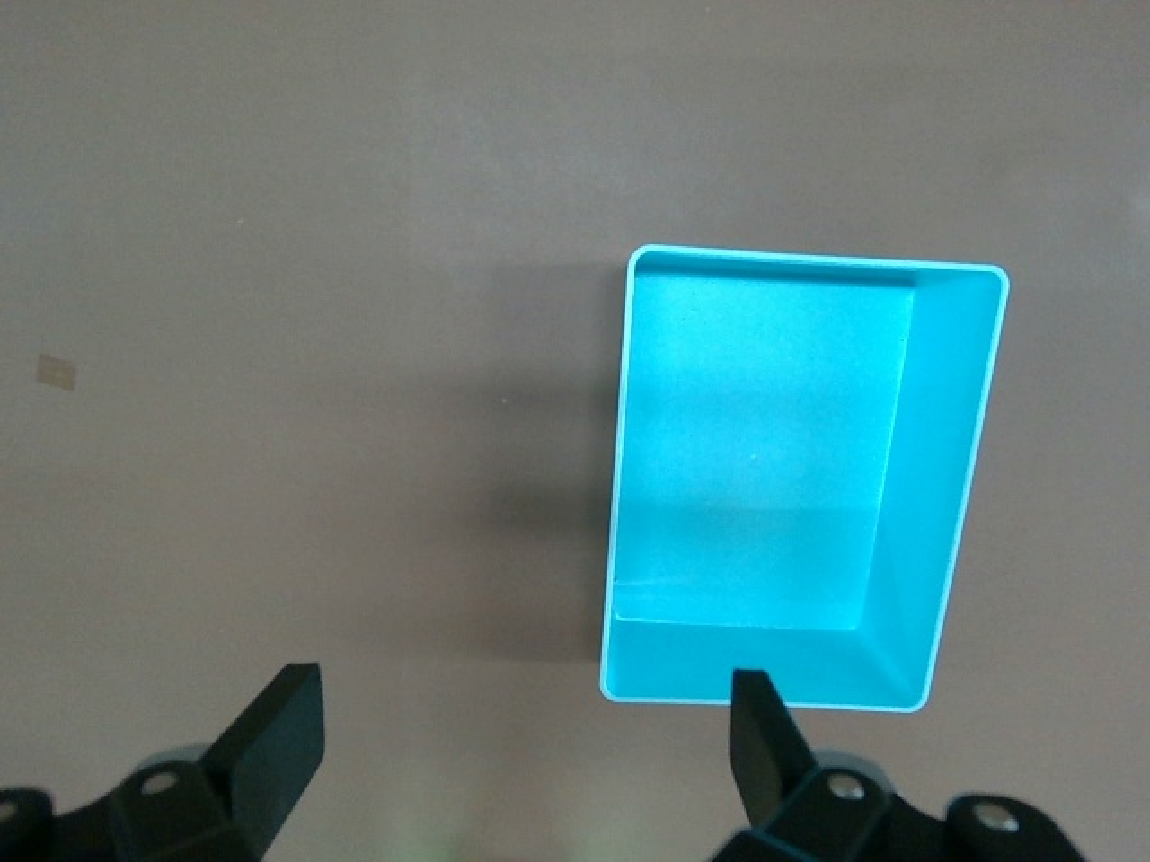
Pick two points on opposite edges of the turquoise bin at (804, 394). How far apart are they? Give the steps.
Actual size ~ 25.2 cm
Edge pixels: (616, 470), (967, 493)
Size in pixels = sqrt((967 - 616)**2 + (493 - 470)**2) = 352 px
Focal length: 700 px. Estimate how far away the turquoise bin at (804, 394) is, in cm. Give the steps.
Depth = focal length * actual size / size in pixels = 700 * 25.2 / 352 = 50.1 cm
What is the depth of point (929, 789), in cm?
63.7
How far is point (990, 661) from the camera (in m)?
0.61
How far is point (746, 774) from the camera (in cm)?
13.4
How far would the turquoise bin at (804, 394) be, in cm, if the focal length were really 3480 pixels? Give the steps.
Depth = focal length * actual size / size in pixels = 3480 * 25.2 / 352 = 249.1 cm
